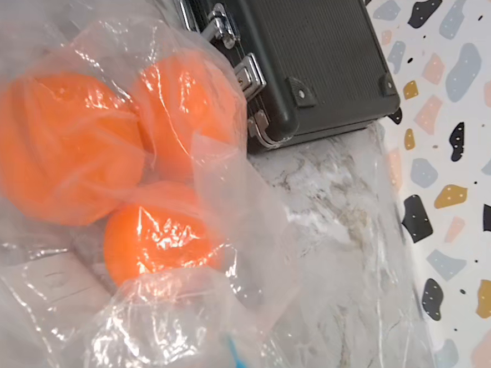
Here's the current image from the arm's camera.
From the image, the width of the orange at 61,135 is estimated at 7.6 cm.
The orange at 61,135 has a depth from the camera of 18.2 cm.
